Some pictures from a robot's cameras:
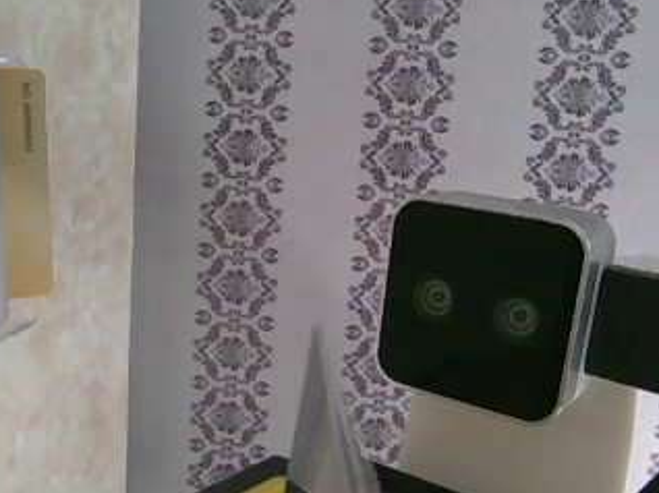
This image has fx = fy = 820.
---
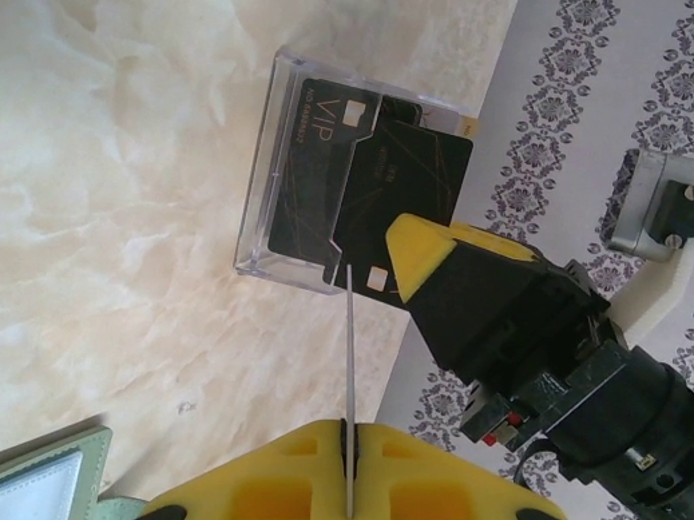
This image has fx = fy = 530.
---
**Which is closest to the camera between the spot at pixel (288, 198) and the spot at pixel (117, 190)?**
The spot at pixel (117, 190)

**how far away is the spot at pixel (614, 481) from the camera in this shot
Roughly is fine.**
21 cm

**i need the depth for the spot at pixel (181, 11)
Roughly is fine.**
17 cm

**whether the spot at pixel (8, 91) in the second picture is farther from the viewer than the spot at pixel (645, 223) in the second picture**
No

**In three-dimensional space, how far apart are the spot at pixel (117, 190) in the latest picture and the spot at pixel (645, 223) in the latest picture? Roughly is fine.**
19 cm

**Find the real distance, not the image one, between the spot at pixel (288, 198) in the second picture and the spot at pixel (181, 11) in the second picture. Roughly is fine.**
10 cm

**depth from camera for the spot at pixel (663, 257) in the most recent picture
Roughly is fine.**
20 cm

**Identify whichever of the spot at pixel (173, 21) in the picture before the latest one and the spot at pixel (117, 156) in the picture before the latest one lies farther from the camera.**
The spot at pixel (173, 21) in the picture before the latest one

